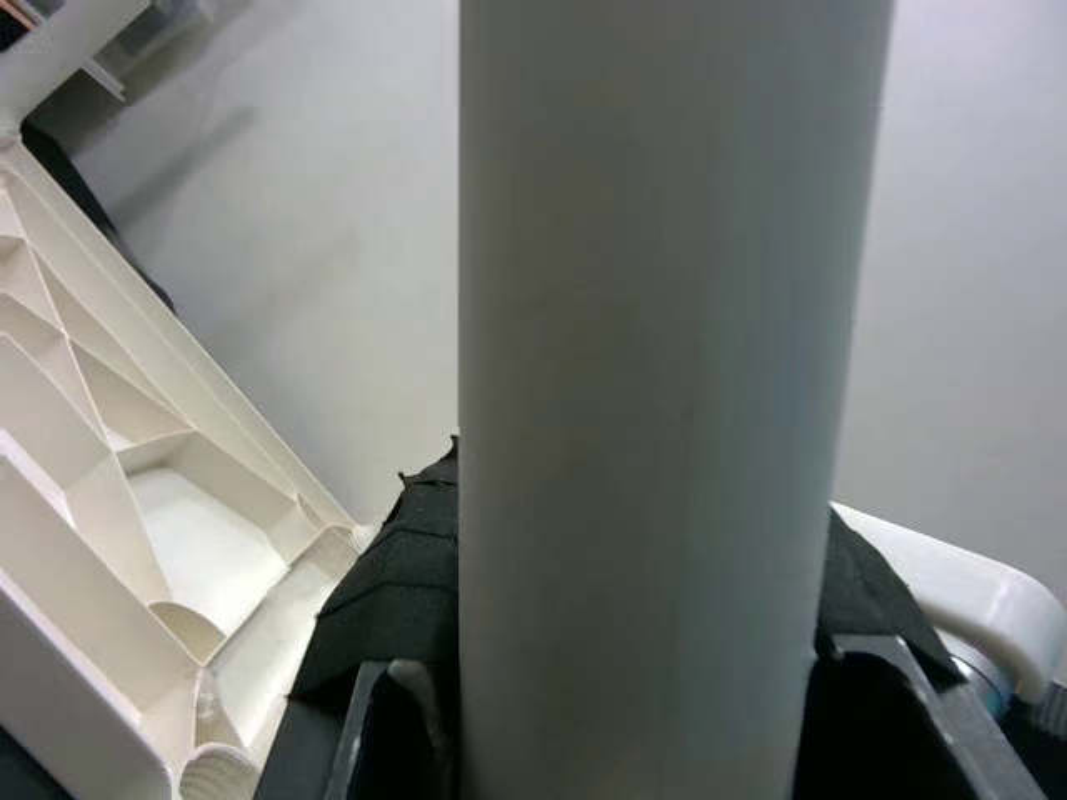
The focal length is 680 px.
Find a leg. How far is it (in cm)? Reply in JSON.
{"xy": [667, 402], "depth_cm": 5.8}
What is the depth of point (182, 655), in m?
0.277
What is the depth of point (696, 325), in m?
0.057
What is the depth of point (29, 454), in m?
0.305
